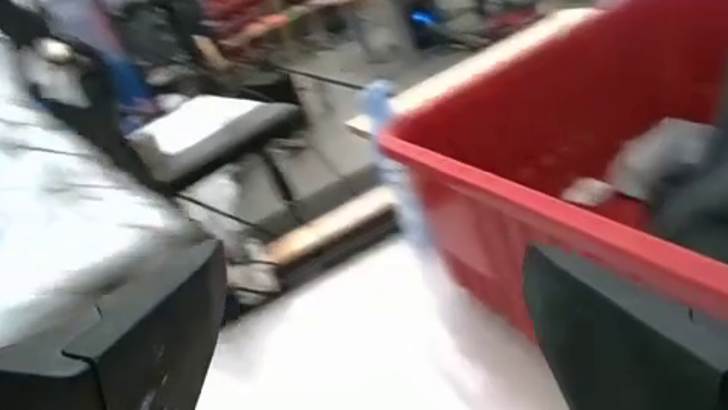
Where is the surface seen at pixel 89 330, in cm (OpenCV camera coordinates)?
(-3.6, 1.7, 6.4)

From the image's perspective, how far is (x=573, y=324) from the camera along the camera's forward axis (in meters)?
0.090

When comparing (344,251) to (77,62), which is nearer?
(77,62)

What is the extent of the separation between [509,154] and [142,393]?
0.586m

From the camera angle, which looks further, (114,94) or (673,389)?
(114,94)

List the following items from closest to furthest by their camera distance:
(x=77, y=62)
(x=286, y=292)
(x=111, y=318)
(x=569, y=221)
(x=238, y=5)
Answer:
1. (x=111, y=318)
2. (x=569, y=221)
3. (x=77, y=62)
4. (x=286, y=292)
5. (x=238, y=5)

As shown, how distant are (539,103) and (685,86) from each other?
200mm

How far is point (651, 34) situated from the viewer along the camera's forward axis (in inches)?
25.31

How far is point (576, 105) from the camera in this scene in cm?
63.4

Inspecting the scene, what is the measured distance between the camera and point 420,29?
12.936 ft

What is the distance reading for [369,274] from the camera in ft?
2.422

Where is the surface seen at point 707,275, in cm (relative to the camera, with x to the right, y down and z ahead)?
(16.3, 3.3, 25.0)

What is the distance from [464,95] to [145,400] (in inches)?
21.36

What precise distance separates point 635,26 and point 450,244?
0.377 meters

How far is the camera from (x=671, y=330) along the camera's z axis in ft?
0.234

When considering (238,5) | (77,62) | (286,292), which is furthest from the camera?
(238,5)

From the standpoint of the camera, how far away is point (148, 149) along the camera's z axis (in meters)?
0.614

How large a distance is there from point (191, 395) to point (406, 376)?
486 millimetres

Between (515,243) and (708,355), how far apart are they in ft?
1.206

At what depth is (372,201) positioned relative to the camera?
857 mm

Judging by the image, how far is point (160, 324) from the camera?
72mm

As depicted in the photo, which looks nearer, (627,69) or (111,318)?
(111,318)

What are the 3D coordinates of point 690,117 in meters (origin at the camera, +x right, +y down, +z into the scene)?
(0.416, -0.113, 0.659)
